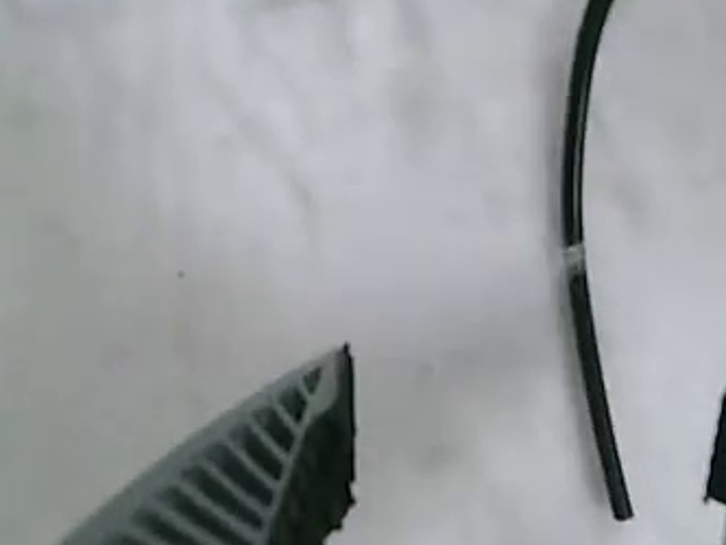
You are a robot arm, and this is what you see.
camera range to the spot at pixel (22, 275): 17.5 centimetres
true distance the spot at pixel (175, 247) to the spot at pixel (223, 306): 1.3 centimetres
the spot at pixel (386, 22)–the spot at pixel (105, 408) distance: 8.0 centimetres
